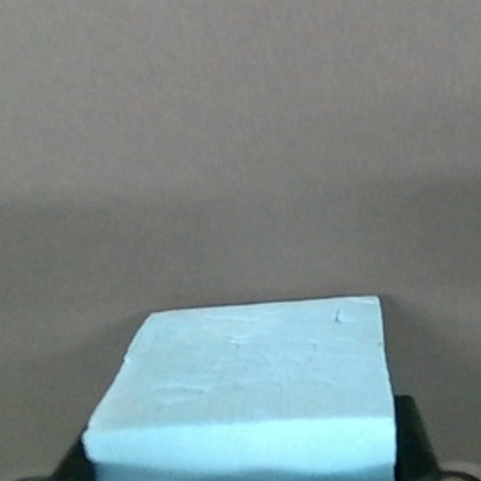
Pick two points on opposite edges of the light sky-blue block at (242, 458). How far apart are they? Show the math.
Actual size ≈ 5.8 cm
Edges: (98, 469), (393, 447)
Size in pixels = sqrt((393 - 98)^2 + (469 - 447)^2) = 296 px
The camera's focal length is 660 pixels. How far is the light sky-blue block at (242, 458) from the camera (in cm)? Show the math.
Depth = focal length * actual size / size in pixels = 660 * 5.8 / 296 = 12.9 cm
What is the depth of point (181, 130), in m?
0.166
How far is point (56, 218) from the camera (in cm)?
17.4
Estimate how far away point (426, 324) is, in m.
0.176
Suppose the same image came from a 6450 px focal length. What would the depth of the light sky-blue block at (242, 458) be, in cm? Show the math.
Depth = focal length * actual size / size in pixels = 6450 * 5.8 / 296 = 126.4 cm
